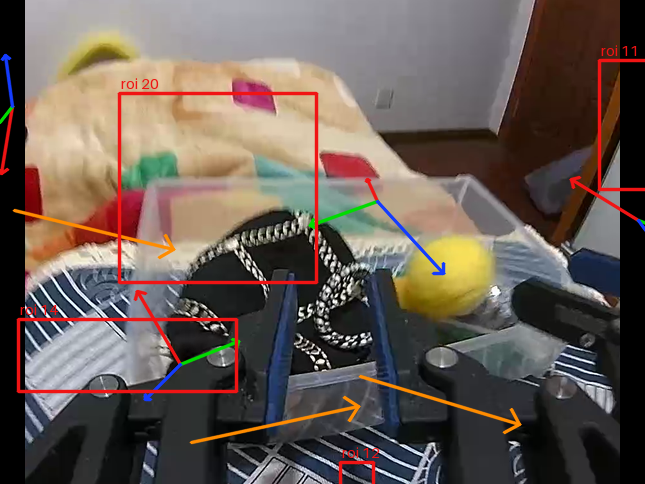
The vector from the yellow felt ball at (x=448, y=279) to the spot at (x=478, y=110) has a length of 227.5 centimeters.
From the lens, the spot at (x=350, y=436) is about 20.2 centimeters away.
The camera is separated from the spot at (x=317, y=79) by 80.9 centimeters.
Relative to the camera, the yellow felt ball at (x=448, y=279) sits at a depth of 19.3 centimeters.
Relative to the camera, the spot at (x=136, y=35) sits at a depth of 116.1 centimeters.
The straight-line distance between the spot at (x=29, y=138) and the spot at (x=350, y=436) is 63.2 centimeters.
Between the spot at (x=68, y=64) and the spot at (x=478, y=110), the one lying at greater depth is the spot at (x=478, y=110).
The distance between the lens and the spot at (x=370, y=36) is 155.6 centimeters.
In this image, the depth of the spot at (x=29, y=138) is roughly 49.8 centimeters.
